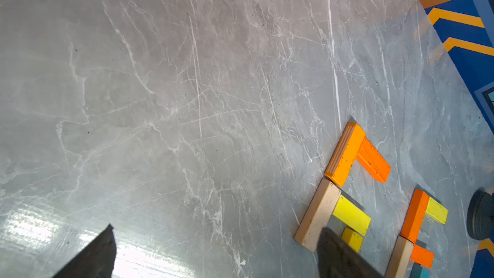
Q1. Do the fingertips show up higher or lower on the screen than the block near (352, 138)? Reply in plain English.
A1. The fingertips are lower in the picture.

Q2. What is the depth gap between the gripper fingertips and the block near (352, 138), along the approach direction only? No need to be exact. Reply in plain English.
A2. Depth-wise, along the approach, the block near (352, 138) lies in front of the fingers by 8 in.

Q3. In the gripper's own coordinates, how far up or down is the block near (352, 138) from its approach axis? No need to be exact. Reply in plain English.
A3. In gripper coordinates, the vertical correction needed to align with the block near (352, 138) is 3 in down.

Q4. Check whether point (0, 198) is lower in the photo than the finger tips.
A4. No.

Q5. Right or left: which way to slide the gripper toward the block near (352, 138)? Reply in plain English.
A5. With respect to the fingers, the block near (352, 138) is located on the right.

